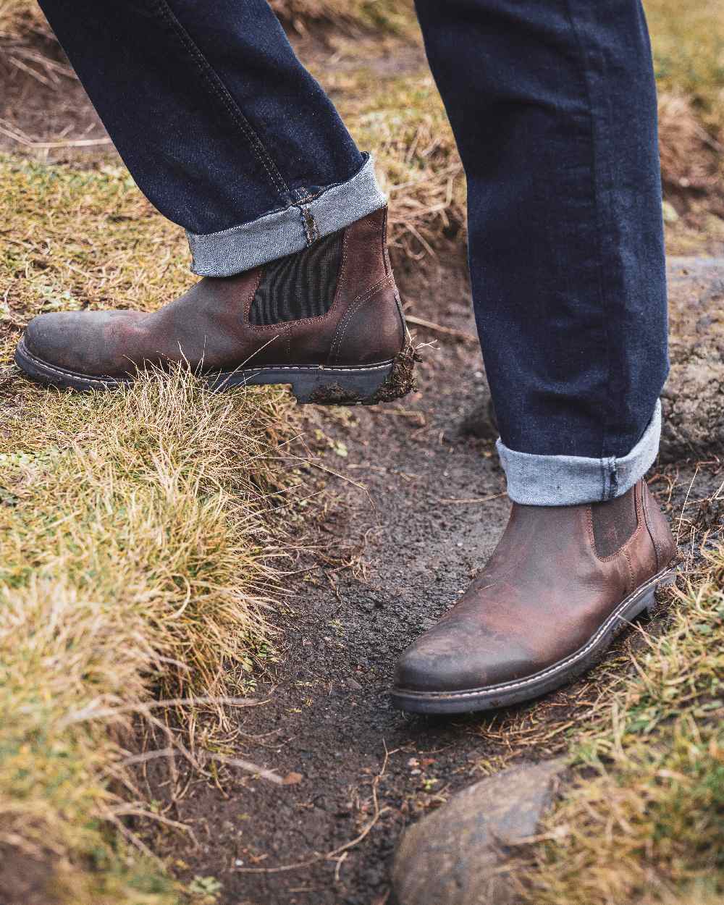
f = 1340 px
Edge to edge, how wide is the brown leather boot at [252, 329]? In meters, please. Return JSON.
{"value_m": 0.089}
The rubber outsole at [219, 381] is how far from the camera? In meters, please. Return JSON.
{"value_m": 1.082}
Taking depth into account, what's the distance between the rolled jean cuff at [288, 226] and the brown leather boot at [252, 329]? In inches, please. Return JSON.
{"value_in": 3.5}
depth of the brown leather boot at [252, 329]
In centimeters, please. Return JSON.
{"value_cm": 104.9}
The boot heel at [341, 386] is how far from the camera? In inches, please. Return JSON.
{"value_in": 41.9}
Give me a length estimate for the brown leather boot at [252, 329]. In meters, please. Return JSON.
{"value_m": 0.307}
